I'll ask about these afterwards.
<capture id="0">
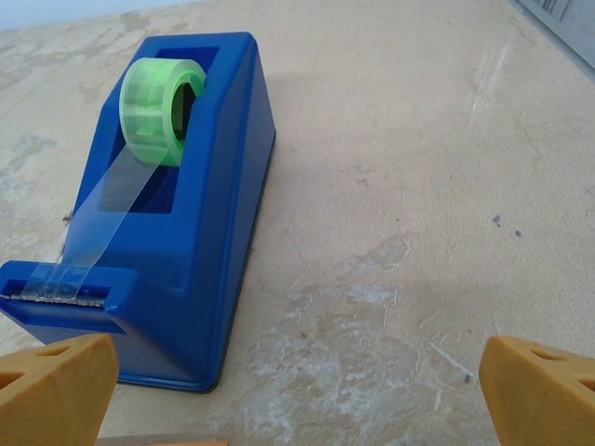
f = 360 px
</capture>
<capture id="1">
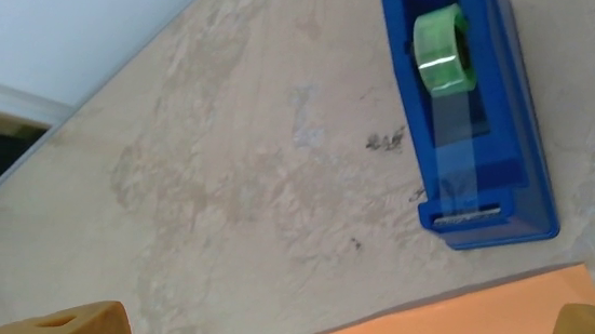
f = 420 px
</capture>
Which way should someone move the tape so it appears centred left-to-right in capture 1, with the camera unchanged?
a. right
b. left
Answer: b.
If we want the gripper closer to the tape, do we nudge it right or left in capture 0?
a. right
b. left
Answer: b.
